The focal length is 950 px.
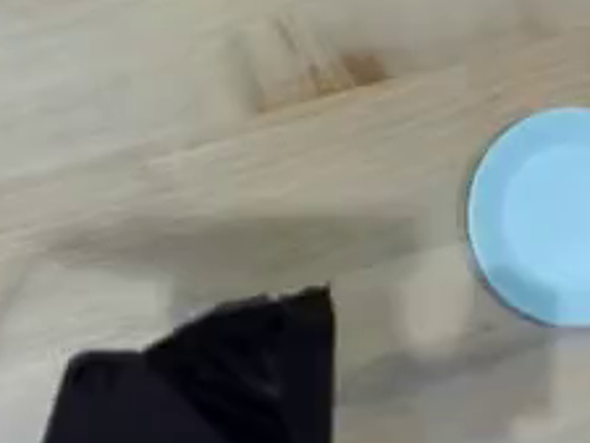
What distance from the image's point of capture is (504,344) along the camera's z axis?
0.494 metres

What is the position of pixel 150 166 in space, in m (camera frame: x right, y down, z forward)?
(-0.073, -0.028, 0.488)

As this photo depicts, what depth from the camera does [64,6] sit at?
49.0 cm

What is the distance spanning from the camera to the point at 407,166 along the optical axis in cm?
49.7

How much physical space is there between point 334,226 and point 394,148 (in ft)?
0.171

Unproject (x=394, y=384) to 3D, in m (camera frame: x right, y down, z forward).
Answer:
(0.052, 0.084, 0.489)

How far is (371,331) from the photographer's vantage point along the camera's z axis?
19.29 inches

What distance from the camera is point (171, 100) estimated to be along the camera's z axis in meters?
0.491

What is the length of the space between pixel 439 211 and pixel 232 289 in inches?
4.53

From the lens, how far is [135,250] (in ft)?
1.590

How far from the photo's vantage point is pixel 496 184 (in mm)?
494

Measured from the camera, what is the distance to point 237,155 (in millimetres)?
491

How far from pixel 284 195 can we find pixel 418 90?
3.53 inches

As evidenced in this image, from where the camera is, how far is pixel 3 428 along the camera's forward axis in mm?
474

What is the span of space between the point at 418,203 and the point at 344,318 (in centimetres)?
7.1

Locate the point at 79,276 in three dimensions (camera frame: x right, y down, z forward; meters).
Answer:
(-0.107, 0.028, 0.482)

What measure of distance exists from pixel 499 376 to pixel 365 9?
0.670ft

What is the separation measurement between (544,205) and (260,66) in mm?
164
